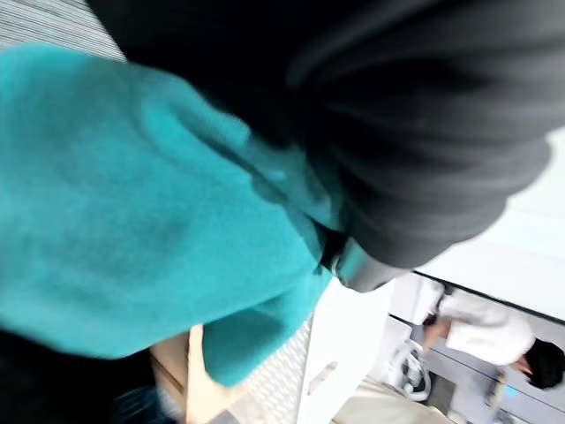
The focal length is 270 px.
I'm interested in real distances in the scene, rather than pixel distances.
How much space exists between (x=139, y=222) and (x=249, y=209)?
0.039 m

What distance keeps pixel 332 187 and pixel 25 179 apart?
10.3 centimetres

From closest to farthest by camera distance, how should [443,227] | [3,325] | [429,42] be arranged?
1. [429,42]
2. [443,227]
3. [3,325]

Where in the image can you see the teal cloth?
[149, 221]

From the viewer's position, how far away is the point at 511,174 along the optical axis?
59 millimetres

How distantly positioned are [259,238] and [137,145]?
48 millimetres

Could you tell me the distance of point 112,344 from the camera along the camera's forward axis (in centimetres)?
10.3

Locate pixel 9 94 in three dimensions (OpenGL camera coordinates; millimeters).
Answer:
(-91, 41, -85)

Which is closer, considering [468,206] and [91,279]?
[468,206]

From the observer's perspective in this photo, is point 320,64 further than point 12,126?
No

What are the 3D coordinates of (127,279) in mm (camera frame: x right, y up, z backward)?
(-55, -20, -90)

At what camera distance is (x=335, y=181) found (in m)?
0.078

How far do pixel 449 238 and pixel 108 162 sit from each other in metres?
0.106

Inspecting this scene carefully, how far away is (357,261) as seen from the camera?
0.085m

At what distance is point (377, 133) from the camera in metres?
0.064

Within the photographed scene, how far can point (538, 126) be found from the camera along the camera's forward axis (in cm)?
5.2

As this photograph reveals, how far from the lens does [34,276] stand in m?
0.097

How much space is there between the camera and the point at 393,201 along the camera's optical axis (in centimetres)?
6.9
